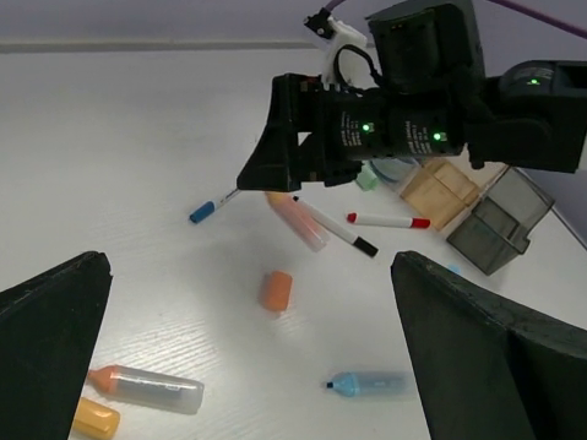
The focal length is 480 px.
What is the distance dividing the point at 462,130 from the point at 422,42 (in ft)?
0.245

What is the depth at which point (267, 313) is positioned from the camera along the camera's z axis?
48.6 cm

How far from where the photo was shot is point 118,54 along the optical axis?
631mm

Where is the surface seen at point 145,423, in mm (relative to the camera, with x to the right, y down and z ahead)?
(-120, 165, 384)

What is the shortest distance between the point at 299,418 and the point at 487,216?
42.8 cm

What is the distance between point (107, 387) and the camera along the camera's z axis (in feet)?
1.250

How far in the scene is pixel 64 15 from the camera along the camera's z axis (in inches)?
23.68

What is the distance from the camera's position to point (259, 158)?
437mm

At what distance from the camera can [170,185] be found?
0.534m

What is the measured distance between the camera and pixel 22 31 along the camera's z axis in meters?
0.591

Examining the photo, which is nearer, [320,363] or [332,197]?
[320,363]

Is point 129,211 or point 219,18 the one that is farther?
point 219,18

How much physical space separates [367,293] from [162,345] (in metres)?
0.238

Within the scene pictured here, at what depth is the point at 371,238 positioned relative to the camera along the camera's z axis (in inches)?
23.77

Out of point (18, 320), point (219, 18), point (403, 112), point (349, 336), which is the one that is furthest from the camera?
point (219, 18)

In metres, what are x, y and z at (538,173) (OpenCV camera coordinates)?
(0.428, -0.082, 0.855)

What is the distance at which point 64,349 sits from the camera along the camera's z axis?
118 mm

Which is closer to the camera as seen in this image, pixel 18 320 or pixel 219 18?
pixel 18 320

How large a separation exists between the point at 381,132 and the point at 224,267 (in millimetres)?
217

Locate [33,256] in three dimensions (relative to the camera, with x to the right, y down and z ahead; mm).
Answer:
(-239, 34, 427)

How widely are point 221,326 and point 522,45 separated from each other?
2.374ft

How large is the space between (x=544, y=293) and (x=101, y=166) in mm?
592

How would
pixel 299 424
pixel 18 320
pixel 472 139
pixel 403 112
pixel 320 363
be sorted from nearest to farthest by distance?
1. pixel 18 320
2. pixel 472 139
3. pixel 403 112
4. pixel 299 424
5. pixel 320 363
